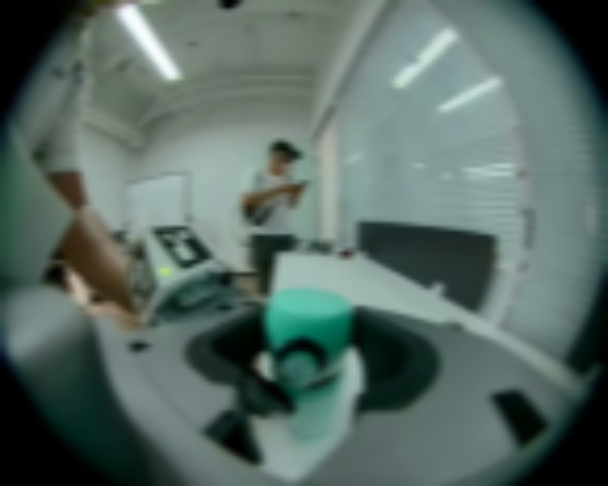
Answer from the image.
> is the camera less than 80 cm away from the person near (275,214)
no
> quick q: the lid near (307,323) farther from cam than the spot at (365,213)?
no
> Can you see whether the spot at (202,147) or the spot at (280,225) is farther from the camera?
the spot at (202,147)
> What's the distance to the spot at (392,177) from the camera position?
64.6 cm
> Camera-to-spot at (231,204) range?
222.8 cm
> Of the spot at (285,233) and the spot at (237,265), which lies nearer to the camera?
the spot at (285,233)
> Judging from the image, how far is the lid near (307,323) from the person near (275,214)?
106.2 cm
